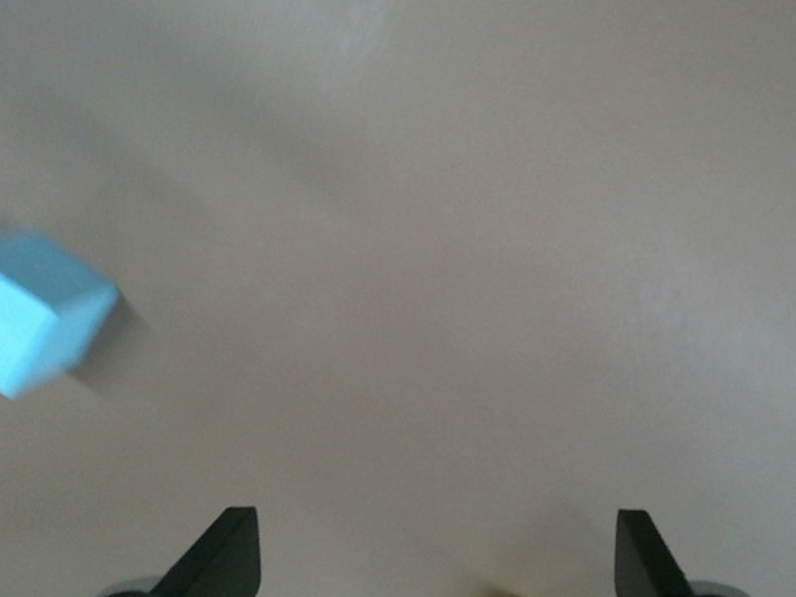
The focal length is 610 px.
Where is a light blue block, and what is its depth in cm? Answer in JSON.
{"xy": [39, 306], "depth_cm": 31.8}
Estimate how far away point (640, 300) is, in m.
0.386
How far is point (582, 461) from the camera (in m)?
0.415
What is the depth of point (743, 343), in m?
0.395
